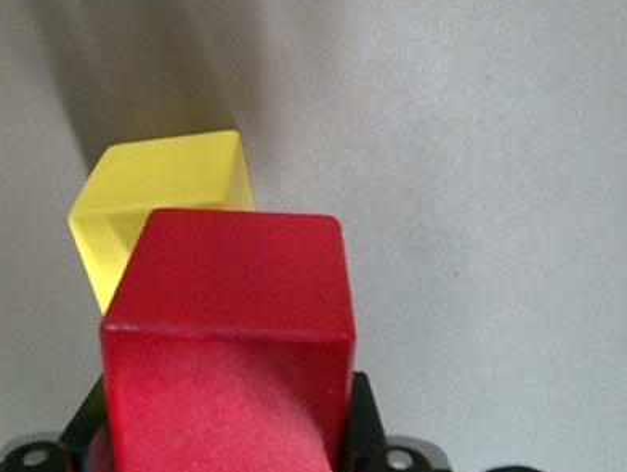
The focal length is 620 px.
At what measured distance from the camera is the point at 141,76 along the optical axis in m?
0.208

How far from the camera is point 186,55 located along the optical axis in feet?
0.672

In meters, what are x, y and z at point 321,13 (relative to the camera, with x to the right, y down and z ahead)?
(0.003, -0.072, 0.198)

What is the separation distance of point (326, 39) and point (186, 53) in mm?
47

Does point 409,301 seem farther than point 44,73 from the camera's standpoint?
Yes

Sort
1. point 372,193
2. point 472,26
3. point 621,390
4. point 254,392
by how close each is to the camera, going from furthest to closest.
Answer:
point 621,390 → point 372,193 → point 472,26 → point 254,392

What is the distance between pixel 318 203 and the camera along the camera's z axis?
238 mm

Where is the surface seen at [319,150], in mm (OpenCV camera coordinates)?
(2, -31, 226)

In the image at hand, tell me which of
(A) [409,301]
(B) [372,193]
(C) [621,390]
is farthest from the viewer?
(C) [621,390]

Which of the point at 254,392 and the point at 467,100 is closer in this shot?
the point at 254,392

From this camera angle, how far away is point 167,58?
0.205m

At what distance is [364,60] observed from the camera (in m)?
0.207

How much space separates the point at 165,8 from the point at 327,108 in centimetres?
6.4

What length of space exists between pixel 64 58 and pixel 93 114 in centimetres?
2.2

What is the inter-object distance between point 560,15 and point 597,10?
0.038 ft

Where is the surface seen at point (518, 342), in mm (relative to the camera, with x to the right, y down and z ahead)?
(88, 46, 277)

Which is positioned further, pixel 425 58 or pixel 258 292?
pixel 425 58

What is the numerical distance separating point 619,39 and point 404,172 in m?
0.082

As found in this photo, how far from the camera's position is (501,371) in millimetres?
287

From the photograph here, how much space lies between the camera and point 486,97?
216 millimetres

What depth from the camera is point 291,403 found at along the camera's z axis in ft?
0.413

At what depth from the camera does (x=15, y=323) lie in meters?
0.268

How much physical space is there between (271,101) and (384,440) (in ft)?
0.414
